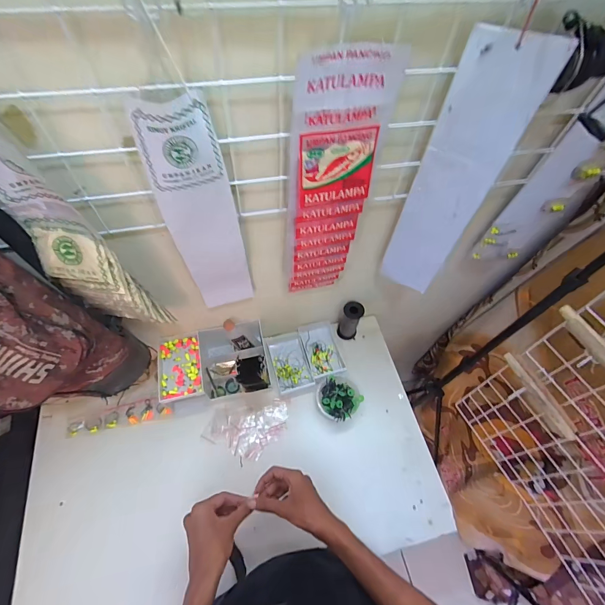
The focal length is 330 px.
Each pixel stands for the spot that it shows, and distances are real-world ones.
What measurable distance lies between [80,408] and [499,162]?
2.976 ft

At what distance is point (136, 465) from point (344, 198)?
680 millimetres

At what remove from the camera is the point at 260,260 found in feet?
1.946

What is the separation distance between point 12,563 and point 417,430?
81.2 centimetres

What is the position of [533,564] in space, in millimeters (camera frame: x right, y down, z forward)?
(648, 735, 925)

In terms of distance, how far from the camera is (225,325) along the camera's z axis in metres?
0.723

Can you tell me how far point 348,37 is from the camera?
31.7 cm

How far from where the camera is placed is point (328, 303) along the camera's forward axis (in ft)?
2.592

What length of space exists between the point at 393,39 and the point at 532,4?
0.435 ft

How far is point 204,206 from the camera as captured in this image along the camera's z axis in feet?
1.395

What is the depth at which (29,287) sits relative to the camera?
1.360 feet

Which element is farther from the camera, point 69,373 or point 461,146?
point 69,373

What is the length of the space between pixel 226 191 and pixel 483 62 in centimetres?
31.9

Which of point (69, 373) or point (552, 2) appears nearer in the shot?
point (552, 2)

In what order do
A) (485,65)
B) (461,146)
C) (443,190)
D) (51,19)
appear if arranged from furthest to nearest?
(443,190), (461,146), (485,65), (51,19)

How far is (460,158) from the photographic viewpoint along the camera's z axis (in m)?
0.427

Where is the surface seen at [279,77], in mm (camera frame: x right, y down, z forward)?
(-23, -227, 332)

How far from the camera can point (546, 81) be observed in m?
0.347

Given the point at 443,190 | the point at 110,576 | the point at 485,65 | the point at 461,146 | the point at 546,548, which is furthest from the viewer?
the point at 546,548

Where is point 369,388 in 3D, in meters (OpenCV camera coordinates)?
(0.158, 0.204, 0.779)

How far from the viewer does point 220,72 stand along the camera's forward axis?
1.085 ft

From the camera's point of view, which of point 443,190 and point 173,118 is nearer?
point 173,118

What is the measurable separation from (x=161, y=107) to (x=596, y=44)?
447 millimetres
